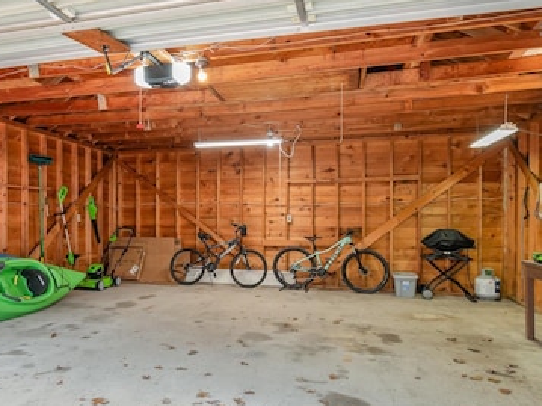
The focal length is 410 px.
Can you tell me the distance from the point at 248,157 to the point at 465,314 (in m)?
4.49

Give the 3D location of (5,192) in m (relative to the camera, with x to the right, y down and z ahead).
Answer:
(-3.83, -0.16, 5.33)

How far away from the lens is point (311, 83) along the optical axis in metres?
4.80

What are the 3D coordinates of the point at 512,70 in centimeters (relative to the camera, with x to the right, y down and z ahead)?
(226, -126, 458)

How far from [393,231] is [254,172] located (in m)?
2.74

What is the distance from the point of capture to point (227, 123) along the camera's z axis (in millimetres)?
6699

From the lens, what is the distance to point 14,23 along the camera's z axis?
2.29 metres

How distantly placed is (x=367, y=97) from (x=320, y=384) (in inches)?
135

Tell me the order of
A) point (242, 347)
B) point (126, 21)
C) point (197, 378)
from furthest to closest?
point (242, 347) > point (197, 378) > point (126, 21)

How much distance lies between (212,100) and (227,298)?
3.09m

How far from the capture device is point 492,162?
303 inches

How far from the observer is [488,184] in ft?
25.3

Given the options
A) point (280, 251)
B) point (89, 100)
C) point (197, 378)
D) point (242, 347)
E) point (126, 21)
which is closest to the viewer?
point (126, 21)

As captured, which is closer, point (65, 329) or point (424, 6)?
point (424, 6)

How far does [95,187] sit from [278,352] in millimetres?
5502

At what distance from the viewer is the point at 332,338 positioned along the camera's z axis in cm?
432

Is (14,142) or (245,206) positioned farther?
(245,206)

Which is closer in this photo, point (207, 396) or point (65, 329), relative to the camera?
point (207, 396)

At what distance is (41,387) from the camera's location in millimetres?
2619

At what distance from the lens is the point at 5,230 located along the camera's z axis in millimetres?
5326

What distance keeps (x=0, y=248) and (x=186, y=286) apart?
3.33 m

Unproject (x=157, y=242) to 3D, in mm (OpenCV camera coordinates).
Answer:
(-2334, 809, 8051)

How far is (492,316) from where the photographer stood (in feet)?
19.1
